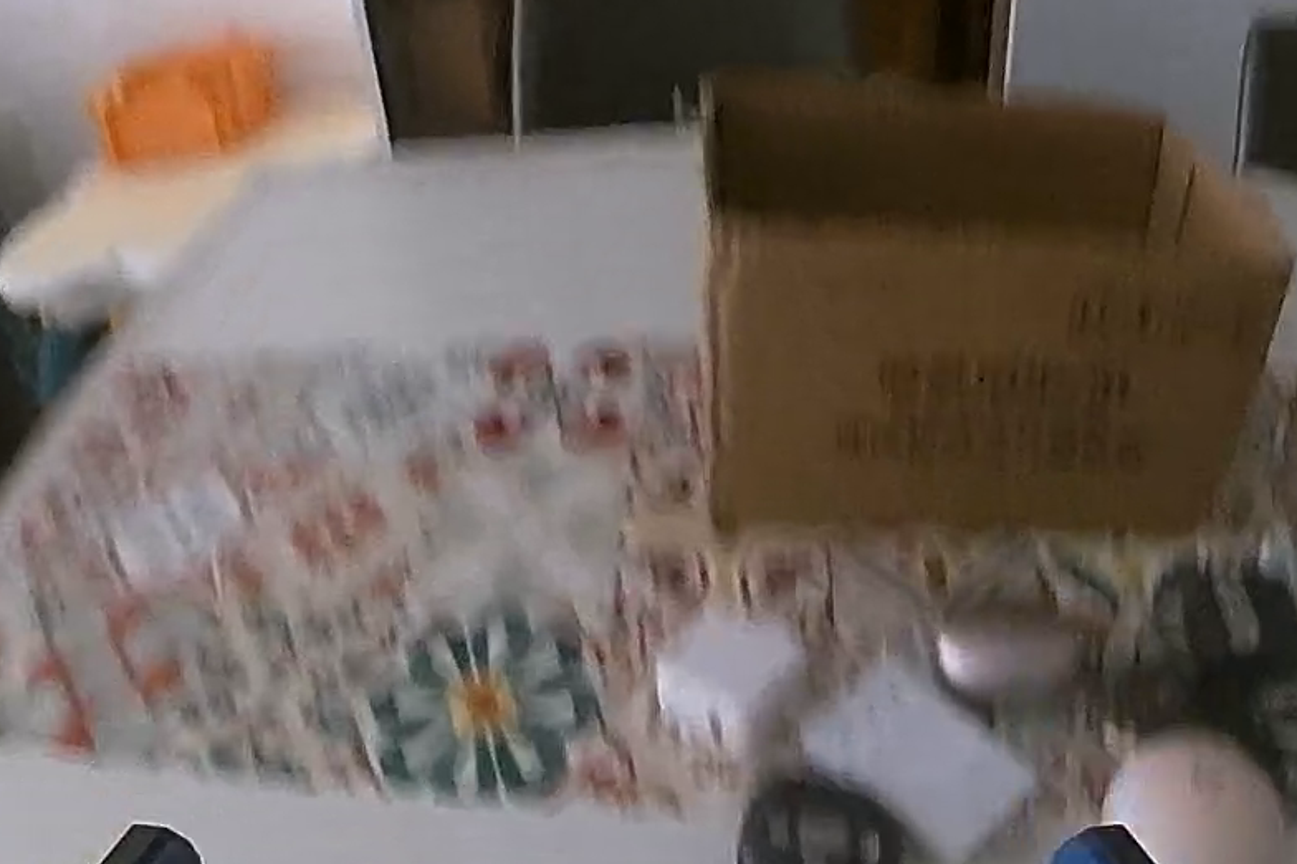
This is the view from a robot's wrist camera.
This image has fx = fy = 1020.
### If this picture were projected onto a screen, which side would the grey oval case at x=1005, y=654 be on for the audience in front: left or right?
right

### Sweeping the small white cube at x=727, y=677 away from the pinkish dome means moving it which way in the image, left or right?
left

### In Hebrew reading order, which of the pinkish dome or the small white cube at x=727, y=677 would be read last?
the small white cube

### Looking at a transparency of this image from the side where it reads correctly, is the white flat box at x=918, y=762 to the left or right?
right

